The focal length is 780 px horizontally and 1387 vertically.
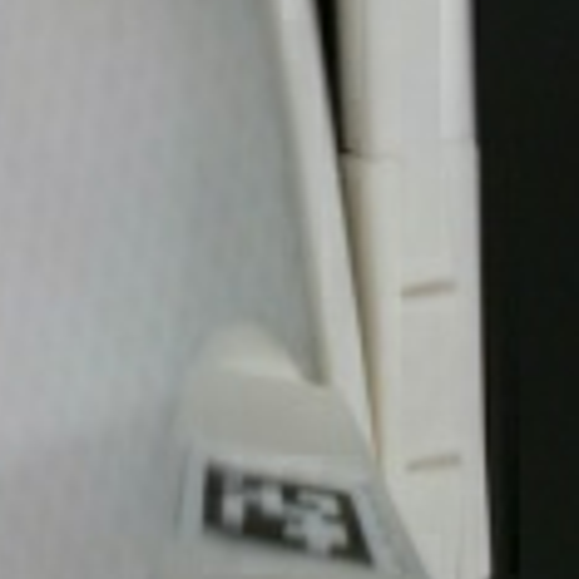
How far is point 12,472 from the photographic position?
17.7cm

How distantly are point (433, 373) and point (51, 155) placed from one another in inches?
3.43

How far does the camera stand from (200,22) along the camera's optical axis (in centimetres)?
17.4

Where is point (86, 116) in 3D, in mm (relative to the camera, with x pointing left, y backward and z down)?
(45, -173, -22)

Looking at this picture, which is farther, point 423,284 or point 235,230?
point 235,230

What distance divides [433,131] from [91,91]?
0.244 feet

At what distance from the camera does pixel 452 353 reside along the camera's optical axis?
6.27 inches

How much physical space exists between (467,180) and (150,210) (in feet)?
0.227

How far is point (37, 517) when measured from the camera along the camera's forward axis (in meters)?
0.178

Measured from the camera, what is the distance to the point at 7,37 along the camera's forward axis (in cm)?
17.0

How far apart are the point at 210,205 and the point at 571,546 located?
0.332 feet

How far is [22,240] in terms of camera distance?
17.4 cm

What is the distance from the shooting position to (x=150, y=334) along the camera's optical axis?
0.585 feet

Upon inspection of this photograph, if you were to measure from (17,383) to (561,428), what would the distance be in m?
0.130

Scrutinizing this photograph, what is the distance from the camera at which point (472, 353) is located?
0.524 feet

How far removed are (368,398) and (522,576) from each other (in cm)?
6.0

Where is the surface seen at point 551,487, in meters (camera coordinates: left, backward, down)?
(-0.064, -0.194, 0.027)

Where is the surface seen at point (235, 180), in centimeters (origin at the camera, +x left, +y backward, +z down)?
(1.2, -17.8, -1.4)

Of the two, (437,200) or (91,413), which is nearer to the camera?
(437,200)

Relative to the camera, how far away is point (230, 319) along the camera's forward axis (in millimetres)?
180

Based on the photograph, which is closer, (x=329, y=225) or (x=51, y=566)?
(x=329, y=225)
